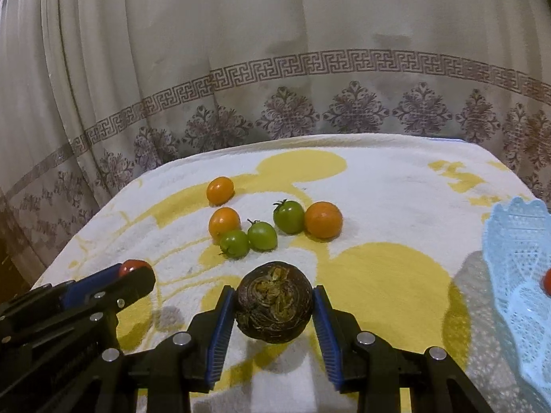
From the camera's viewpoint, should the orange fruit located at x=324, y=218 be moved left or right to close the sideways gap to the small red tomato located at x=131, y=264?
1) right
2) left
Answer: 2) left
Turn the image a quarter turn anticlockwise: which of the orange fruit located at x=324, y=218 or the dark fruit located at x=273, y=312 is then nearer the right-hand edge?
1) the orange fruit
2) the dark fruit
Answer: 2) the dark fruit
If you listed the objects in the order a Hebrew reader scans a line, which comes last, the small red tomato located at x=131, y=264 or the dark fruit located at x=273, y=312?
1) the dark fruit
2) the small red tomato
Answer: 2) the small red tomato
